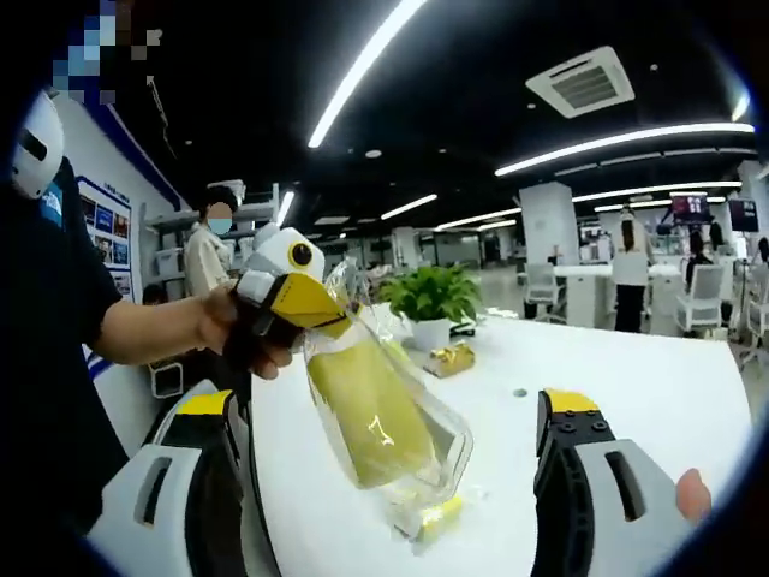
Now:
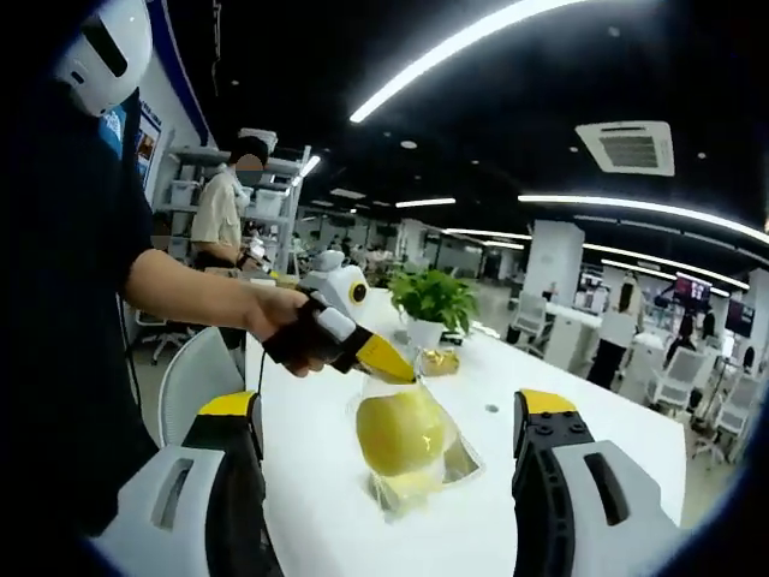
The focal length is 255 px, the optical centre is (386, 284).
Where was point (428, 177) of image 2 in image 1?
[402, 180]
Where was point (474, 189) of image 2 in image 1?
[450, 178]
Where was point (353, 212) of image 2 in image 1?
[343, 236]
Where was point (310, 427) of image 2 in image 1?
[321, 462]
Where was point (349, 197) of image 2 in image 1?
[334, 223]
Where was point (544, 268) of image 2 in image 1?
[541, 234]
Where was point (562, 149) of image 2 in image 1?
[521, 110]
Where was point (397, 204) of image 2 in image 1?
[382, 217]
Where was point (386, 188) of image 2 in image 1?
[364, 202]
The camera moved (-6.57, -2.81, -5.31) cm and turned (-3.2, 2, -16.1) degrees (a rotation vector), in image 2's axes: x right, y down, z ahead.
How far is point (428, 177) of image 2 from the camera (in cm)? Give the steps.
Match in image 1: (402, 180)
Lens distortion: too large to triangulate
Depth by eye ≈ 445.0 cm
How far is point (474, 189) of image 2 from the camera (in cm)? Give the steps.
Match in image 1: (450, 178)
Lens distortion: too large to triangulate
Depth by eye ≈ 447.3 cm
